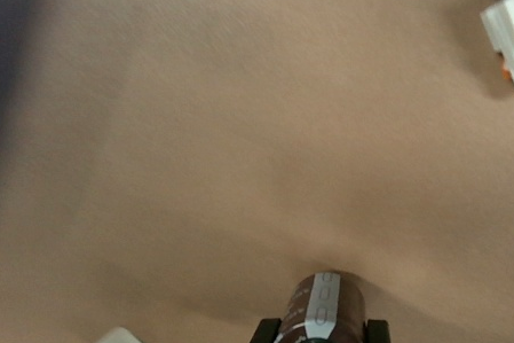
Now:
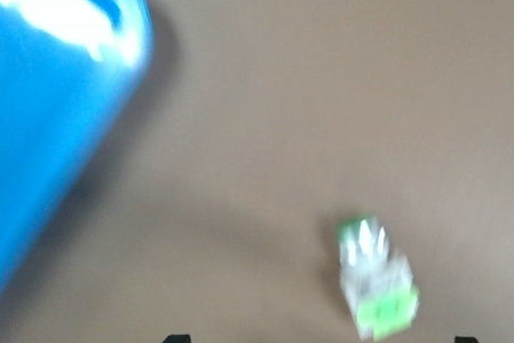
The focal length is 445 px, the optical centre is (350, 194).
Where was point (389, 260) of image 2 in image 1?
out of view
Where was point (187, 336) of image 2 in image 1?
on the gripper
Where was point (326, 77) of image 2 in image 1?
out of view
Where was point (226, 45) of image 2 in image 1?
out of view
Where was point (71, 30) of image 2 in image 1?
out of view
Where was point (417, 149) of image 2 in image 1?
out of view
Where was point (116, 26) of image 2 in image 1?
out of view
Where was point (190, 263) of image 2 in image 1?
[229, 32]
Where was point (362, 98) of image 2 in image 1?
out of view
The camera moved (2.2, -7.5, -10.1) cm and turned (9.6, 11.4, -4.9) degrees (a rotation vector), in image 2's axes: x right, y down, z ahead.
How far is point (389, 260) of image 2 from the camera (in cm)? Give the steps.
Same point in image 1: out of view, so can't triangulate
Depth by eye ~ 23.8 cm
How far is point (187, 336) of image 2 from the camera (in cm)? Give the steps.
Same point in image 1: it moves with the camera, so can't triangulate
Depth by eye ~ 14.8 cm
